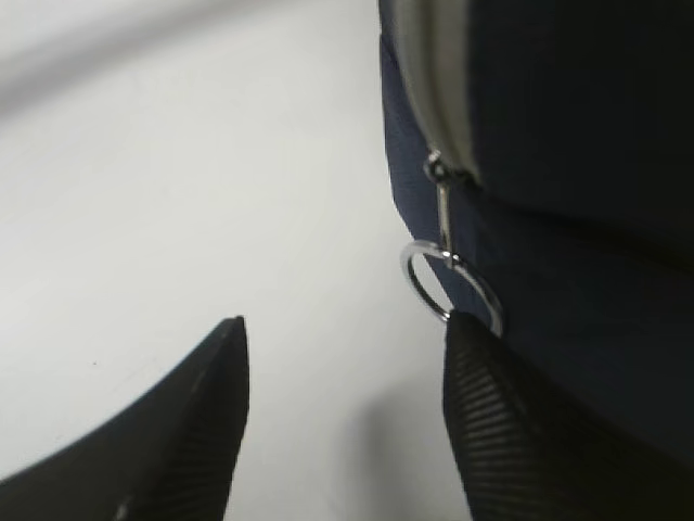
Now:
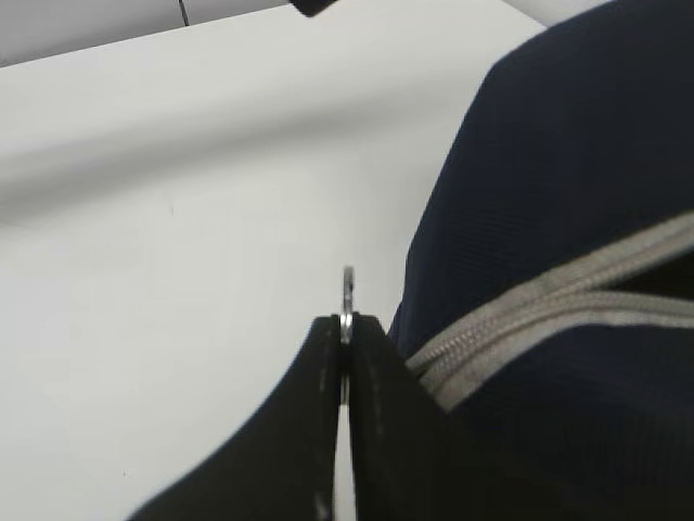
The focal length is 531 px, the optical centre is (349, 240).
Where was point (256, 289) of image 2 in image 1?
[242, 150]
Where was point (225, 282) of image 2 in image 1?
[204, 150]
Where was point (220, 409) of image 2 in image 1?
[208, 283]
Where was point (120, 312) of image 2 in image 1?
[84, 200]
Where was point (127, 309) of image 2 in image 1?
[92, 196]
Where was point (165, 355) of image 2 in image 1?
[138, 236]
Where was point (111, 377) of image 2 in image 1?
[76, 268]
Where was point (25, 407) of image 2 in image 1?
out of view
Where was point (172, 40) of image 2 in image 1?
out of view
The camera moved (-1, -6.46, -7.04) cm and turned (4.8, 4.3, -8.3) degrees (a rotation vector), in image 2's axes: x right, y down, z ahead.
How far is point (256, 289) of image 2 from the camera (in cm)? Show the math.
In image 1: (242, 150)
Lens distortion: small
Without the rotation = (242, 150) rotated by (-4.8, -4.3, 8.3) degrees = (213, 177)
Disparity in y = 177 - 289 = -112 px
Pixels from centre = 177 - 240 = -63 px
Depth = (focal length · move down - pixels from centre · move ahead) / disparity = (531 · (-6.46) - (-63) · (-7.04)) / (-112) = (-3430.26 - 443.52) / (-112) = -3873.78 / (-112) = 34.6 cm
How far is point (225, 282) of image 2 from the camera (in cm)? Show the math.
In image 1: (204, 150)
Lens distortion: small
Without the rotation = (204, 150) rotated by (-4.8, -4.3, 8.3) degrees = (174, 171)
Disparity in y = 171 - 282 = -111 px
Pixels from centre = 171 - 240 = -69 px
Depth = (focal length · move down - pixels from centre · move ahead) / disparity = (531 · (-6.46) - (-69) · (-7.04)) / (-111) = (-3430.26 - 485.76) / (-111) = -3916.02 / (-111) = 35.3 cm
